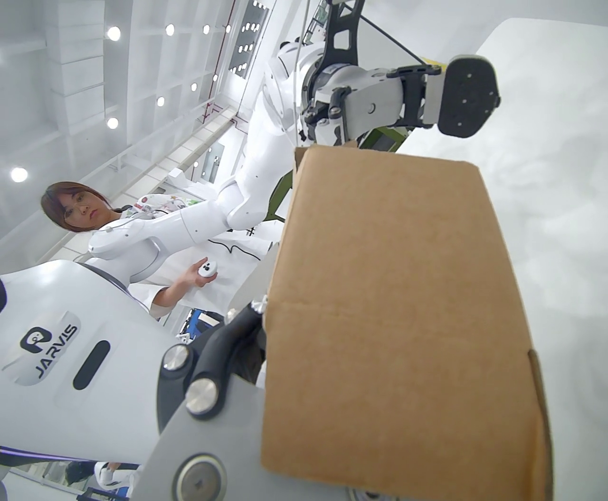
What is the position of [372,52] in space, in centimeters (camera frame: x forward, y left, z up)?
(113.9, -38.5, 96.6)

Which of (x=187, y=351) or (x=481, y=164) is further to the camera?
(x=481, y=164)

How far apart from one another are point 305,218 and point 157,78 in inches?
259.74

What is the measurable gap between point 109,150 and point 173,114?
6.346 feet

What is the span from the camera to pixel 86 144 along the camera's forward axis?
4120 millimetres

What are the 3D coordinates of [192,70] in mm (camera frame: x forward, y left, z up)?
(5511, 2719, 4190)

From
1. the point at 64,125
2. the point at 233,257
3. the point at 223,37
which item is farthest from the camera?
the point at 223,37

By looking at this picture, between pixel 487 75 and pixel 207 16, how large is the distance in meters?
7.370

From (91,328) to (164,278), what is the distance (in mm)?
512

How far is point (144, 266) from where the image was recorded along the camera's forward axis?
0.503 metres

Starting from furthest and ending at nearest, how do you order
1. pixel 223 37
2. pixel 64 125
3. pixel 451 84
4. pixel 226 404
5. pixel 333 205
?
pixel 223 37 → pixel 64 125 → pixel 451 84 → pixel 333 205 → pixel 226 404

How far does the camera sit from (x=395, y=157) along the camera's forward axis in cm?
9.8

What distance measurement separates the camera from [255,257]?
908 millimetres

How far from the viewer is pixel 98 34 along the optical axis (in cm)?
346.1

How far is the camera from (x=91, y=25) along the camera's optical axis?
329.2 cm

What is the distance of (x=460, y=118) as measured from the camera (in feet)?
0.566

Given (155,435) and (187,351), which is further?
(155,435)

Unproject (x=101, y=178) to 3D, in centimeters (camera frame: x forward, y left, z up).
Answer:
(461.6, 424.3, 124.1)

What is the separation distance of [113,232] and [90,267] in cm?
9.5

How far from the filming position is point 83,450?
0.269 metres

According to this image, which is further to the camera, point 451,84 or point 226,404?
point 451,84

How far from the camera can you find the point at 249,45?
566.8cm

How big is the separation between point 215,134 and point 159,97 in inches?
60.99
